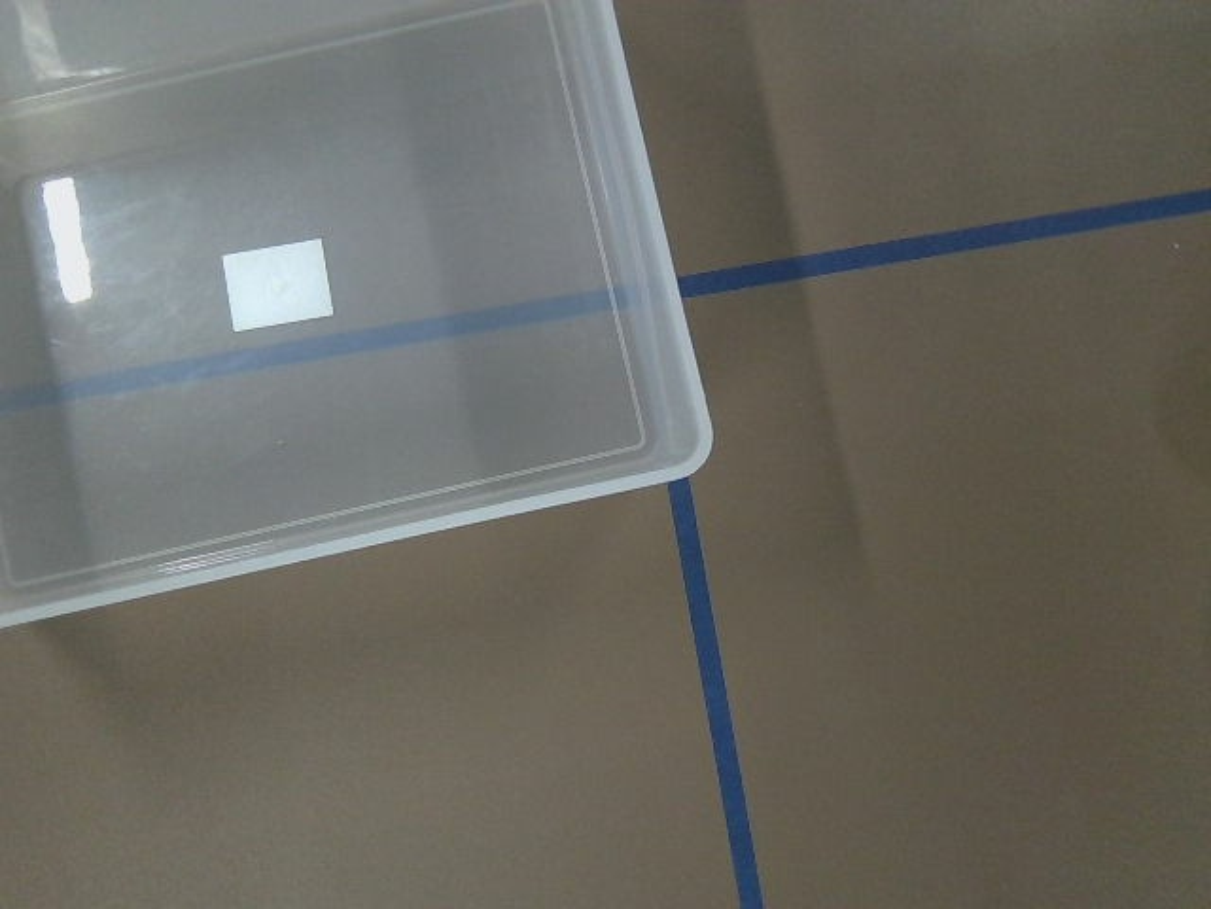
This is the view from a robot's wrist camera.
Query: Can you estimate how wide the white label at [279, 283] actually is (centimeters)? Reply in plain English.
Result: Edge to edge, the white label at [279, 283] spans 4.4 centimeters.
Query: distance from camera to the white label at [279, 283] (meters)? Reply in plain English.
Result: The white label at [279, 283] appears at a camera distance of 0.390 meters.
